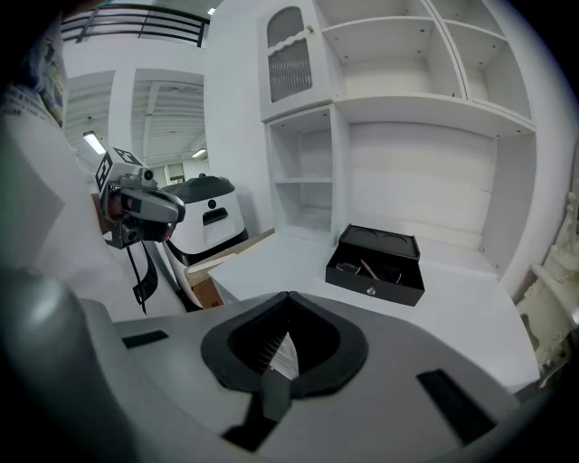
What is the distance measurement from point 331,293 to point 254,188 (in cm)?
93.2

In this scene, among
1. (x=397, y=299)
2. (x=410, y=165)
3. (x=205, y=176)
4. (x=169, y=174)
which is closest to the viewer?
(x=397, y=299)

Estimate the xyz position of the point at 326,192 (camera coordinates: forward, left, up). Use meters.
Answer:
(0.689, -0.182, 0.190)

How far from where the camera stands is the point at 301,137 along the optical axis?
64.2 centimetres

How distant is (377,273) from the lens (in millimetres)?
349

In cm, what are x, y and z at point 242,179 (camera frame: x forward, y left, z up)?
(106.4, 40.2, 40.7)

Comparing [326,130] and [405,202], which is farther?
[326,130]

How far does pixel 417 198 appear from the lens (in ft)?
1.49

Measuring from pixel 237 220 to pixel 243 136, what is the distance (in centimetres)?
64.3

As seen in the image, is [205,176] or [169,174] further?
[169,174]

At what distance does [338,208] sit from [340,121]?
31.1 centimetres

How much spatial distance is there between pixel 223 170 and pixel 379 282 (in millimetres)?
1423

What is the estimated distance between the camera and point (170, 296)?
2.075 feet

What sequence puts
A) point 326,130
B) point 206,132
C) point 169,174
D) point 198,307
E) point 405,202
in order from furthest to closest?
1. point 169,174
2. point 206,132
3. point 198,307
4. point 326,130
5. point 405,202

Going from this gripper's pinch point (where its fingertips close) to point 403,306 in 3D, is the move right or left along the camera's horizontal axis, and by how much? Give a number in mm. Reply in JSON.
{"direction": "right", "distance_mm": 271}

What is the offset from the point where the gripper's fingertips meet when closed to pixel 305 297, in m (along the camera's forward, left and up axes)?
(-0.011, -0.017, 0.001)

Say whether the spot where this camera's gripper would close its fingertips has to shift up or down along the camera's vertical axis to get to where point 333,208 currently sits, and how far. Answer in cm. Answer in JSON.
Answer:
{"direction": "up", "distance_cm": 12.3}

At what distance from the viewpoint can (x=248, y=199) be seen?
1110mm

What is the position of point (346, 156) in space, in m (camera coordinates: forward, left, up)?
(0.477, -0.213, 0.279)

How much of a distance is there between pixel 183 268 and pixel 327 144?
41.16 inches

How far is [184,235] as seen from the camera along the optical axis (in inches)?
25.06

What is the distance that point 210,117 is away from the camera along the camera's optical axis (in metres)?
1.04

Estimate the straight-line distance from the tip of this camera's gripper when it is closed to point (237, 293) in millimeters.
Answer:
285

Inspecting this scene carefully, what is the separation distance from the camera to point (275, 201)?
1.970 ft

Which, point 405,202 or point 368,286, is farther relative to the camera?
point 405,202

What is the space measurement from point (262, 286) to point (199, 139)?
5.01 m

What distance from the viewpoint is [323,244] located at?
1.767 ft
